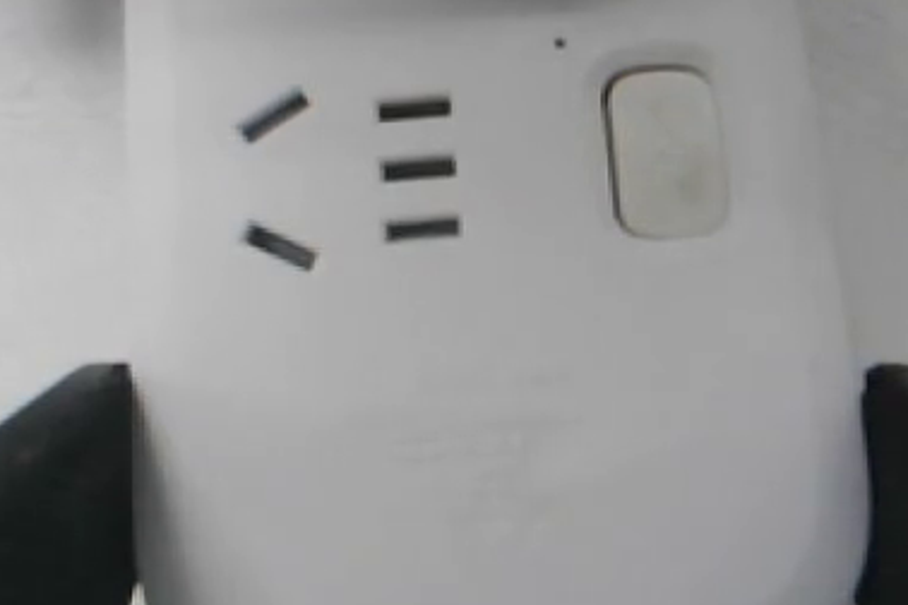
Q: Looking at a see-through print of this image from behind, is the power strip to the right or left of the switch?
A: Right.
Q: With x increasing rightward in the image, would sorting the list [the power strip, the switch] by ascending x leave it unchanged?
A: Yes.
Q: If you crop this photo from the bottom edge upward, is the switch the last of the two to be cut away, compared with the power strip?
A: Yes.
